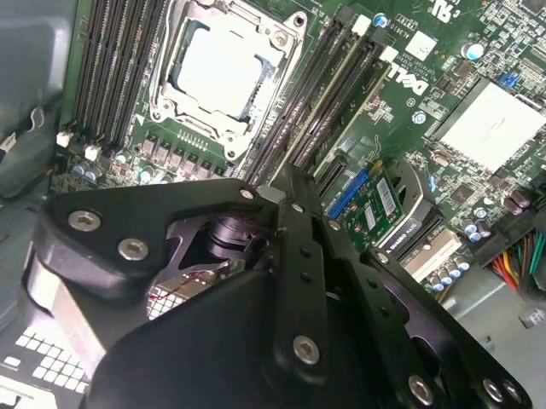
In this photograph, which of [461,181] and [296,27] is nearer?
[296,27]

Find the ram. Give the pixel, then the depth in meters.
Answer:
[336,83], 0.201 meters

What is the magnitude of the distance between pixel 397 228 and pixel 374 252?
56mm

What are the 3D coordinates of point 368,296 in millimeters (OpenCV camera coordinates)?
(26, 25, 90)

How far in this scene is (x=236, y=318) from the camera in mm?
74

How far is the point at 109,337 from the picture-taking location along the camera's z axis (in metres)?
0.06

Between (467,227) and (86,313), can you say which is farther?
(467,227)

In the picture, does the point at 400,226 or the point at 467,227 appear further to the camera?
the point at 467,227

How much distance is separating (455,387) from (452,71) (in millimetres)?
174

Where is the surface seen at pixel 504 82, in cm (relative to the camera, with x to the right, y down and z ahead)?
(13.5, -6.9, 19.4)

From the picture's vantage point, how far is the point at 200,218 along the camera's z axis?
10.1 centimetres

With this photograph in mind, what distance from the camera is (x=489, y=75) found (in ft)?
0.63

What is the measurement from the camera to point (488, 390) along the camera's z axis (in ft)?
0.27

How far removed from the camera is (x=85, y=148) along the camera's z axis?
23.1cm

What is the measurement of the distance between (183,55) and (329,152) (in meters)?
0.11

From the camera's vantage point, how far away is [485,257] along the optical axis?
23.7 cm

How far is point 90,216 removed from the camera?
0.08 m

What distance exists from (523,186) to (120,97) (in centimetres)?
27.7
